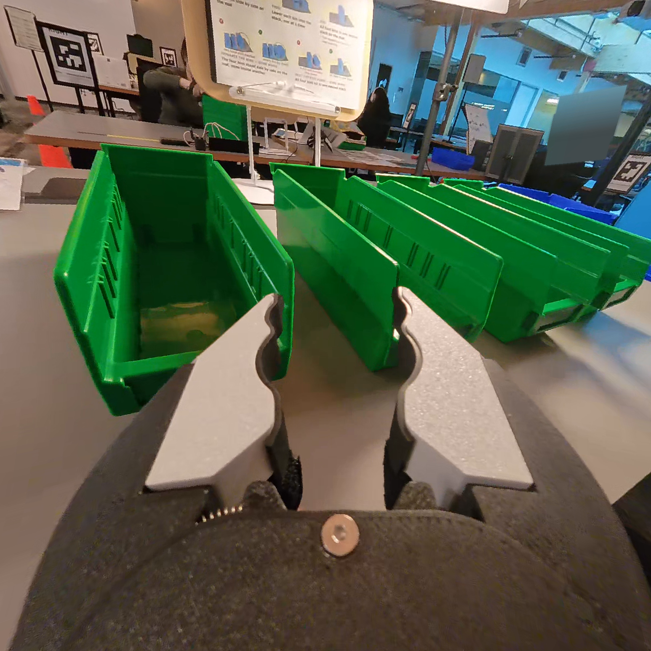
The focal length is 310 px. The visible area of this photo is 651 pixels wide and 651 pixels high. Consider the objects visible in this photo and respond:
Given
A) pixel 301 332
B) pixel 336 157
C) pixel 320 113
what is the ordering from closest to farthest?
pixel 301 332, pixel 320 113, pixel 336 157

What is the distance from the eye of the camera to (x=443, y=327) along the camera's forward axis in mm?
105

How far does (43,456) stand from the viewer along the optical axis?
0.566ft

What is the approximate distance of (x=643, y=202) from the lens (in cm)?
74.6

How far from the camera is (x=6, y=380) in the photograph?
0.207 metres

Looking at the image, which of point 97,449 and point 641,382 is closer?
point 97,449

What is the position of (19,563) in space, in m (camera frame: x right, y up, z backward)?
(-0.130, -0.102, -0.136)

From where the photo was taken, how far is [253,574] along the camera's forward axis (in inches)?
1.82

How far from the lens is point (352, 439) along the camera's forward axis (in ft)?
0.671

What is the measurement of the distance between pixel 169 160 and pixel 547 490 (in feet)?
1.364

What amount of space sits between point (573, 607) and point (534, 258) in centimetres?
29.4

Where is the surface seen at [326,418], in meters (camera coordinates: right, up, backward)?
(0.002, -0.066, -0.216)

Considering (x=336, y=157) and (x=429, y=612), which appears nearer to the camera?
(x=429, y=612)

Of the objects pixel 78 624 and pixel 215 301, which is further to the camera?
pixel 215 301

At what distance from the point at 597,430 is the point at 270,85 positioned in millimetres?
703

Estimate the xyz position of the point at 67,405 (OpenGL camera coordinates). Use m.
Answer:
(-0.159, -0.050, -0.198)

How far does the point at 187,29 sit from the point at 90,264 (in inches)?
22.06

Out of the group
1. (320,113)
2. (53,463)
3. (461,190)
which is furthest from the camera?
(320,113)

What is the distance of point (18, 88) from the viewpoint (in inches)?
187.87

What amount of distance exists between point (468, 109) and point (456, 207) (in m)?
3.014

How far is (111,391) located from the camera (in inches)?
6.11

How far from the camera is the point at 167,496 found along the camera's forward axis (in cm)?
6.1

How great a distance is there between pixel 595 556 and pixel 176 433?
8.4 cm
